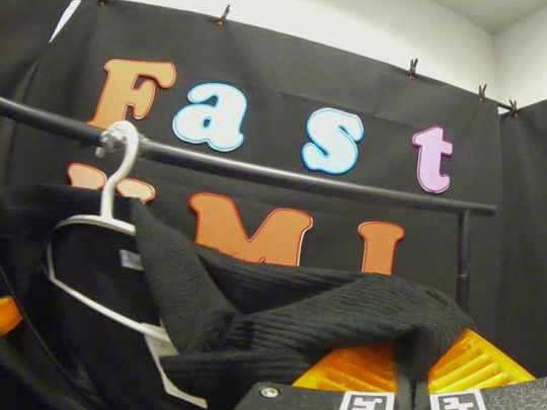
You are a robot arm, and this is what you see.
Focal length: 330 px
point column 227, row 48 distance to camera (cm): 111
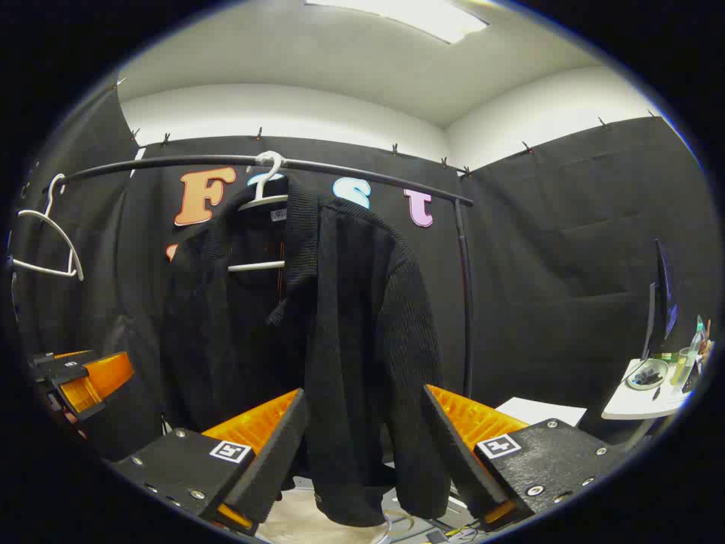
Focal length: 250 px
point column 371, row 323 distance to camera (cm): 25
